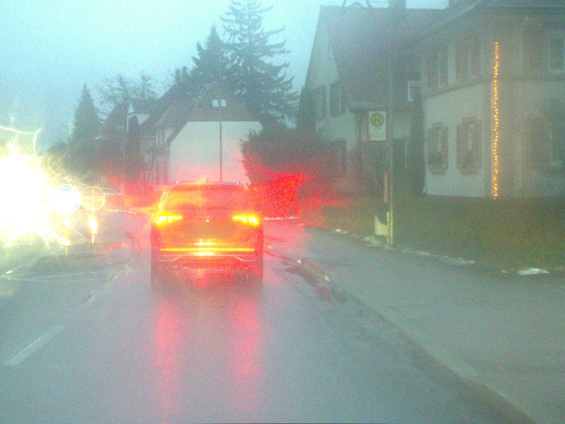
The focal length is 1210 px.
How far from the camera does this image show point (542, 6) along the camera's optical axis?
35.6 m

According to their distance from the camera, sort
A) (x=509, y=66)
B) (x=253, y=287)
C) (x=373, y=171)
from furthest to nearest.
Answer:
(x=373, y=171), (x=509, y=66), (x=253, y=287)

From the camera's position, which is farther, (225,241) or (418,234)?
(418,234)

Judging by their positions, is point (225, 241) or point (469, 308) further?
point (225, 241)

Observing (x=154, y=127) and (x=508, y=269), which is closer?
(x=508, y=269)

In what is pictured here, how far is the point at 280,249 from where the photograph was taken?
18436 millimetres

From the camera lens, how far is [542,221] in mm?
18966

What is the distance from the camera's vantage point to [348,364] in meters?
10.7

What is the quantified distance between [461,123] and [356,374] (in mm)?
31238

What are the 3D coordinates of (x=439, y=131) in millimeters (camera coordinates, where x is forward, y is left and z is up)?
(43168, -5599, 2854)

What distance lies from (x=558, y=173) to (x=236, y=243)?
20002 mm

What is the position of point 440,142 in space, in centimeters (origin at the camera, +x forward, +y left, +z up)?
(4292, -562, 243)

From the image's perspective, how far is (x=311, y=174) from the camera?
52.6m

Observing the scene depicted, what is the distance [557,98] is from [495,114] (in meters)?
1.88

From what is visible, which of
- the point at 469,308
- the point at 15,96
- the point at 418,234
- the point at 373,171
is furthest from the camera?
the point at 373,171

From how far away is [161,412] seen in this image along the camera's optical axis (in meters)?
8.20

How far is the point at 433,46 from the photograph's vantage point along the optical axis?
144 ft

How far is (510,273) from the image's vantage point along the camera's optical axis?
1909cm

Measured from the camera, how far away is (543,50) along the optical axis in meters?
36.0

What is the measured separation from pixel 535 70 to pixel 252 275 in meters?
20.0

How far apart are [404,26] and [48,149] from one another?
38.2m

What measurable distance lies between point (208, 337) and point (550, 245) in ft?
18.1

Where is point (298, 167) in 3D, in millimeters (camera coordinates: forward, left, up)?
(52255, -676, 1899)
